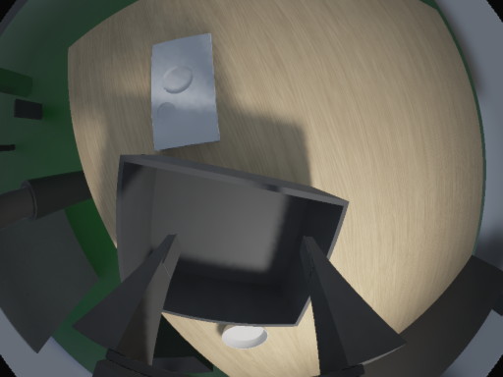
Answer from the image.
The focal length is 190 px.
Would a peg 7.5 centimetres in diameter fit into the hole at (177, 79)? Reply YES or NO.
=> NO
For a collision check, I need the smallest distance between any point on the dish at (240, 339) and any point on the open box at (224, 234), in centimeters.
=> 8.1
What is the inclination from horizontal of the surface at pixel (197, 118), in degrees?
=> 0
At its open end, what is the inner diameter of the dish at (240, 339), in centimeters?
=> 8.5
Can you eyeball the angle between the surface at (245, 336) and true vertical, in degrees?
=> 88
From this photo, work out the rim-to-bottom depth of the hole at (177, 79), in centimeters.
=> 0.8
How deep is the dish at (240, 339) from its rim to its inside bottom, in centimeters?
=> 1.8
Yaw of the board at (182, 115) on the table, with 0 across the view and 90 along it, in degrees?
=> 84
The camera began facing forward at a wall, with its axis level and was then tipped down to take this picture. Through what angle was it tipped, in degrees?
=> 79
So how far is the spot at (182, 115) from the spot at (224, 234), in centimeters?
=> 16.6
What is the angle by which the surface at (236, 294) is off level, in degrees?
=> 90
